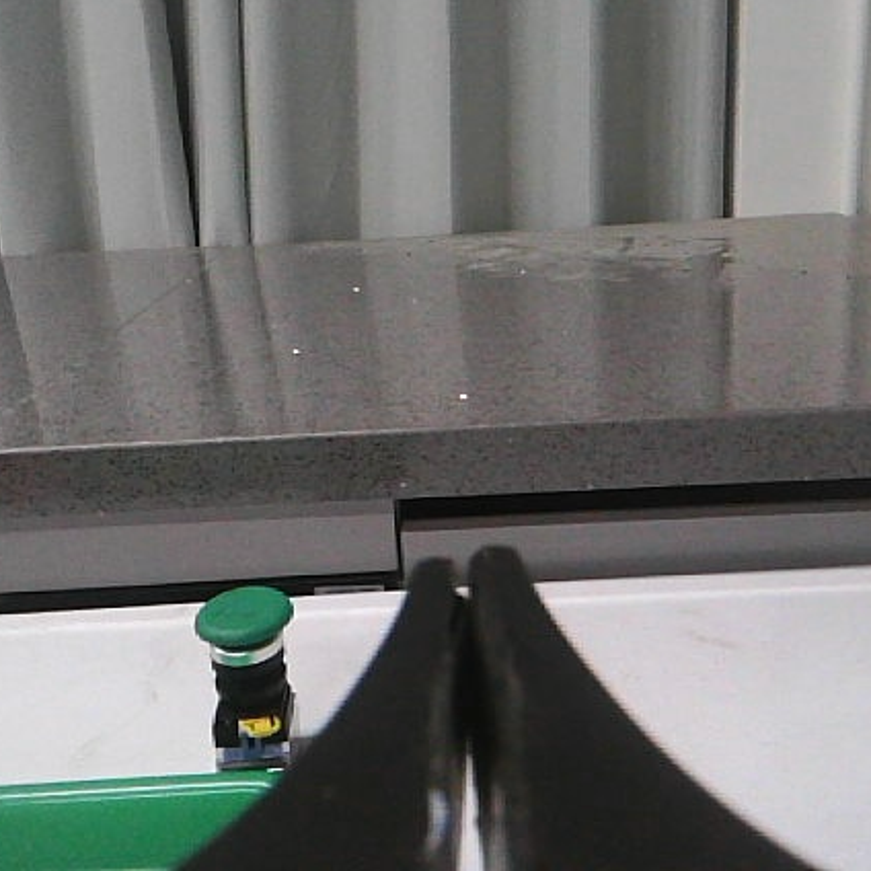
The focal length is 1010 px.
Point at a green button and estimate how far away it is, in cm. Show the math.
Pixel: (249, 676)
Endpoints: (244, 588), (244, 769)
Size in pixels = 769 - 588 = 181 px
Actual size ~ 6.9 cm
Distance from the camera = focal length * actual size / size in pixels = 1010 * 6.9 / 181 = 38.5 cm
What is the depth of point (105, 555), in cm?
56.1
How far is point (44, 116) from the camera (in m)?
1.11
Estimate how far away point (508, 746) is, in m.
0.08
